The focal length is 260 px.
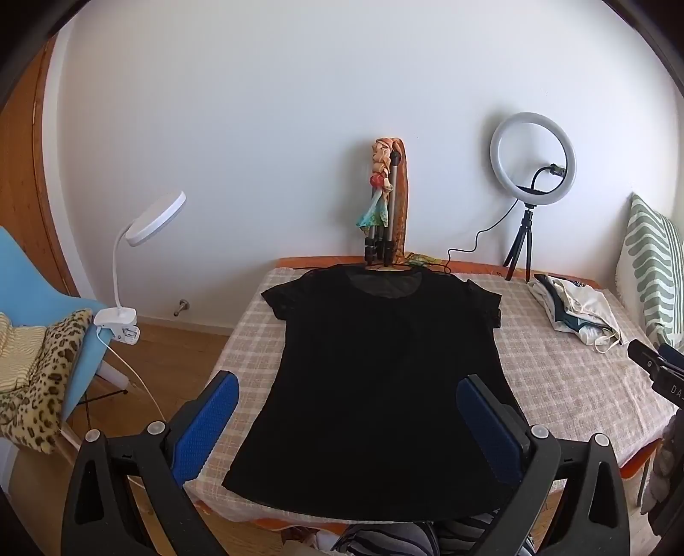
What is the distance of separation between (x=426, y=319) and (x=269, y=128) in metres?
0.59

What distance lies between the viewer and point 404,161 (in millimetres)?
556

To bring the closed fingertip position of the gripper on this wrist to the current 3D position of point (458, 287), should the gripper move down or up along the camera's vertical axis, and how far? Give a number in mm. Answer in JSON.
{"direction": "up", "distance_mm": 52}

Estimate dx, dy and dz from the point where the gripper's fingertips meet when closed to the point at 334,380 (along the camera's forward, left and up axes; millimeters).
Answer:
(242, 14, -91)

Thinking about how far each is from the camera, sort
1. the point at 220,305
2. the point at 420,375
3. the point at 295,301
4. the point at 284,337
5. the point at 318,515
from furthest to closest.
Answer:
the point at 220,305
the point at 295,301
the point at 284,337
the point at 420,375
the point at 318,515

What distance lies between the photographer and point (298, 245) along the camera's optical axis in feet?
2.39

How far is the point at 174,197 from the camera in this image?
25.4 centimetres

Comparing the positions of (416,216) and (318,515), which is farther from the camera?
(416,216)

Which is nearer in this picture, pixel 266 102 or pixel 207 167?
pixel 266 102

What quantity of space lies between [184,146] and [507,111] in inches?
35.90

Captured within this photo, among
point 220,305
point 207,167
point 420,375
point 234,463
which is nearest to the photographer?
point 234,463

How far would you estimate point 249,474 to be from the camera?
250 millimetres

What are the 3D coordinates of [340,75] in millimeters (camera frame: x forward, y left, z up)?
(477, 10, 537)

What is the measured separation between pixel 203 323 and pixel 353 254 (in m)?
0.64

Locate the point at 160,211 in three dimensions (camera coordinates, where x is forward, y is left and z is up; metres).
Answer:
(0.239, 0.213, 0.096)

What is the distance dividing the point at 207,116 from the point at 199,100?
6.9cm

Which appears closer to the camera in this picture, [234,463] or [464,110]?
[234,463]

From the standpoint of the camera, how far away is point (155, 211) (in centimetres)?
24.8

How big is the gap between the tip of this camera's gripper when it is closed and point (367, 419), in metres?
0.23

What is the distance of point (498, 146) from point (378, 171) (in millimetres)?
332

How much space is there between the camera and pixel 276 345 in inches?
17.49

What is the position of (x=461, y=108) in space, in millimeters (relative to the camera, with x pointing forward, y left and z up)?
(493, -292, 469)

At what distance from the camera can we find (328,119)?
545 millimetres

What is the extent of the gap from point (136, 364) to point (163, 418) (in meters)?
0.32

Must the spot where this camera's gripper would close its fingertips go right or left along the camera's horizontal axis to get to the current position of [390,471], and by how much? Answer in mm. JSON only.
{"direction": "right", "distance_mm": 54}

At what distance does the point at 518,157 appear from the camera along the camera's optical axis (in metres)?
0.53

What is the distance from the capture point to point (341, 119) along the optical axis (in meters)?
0.54
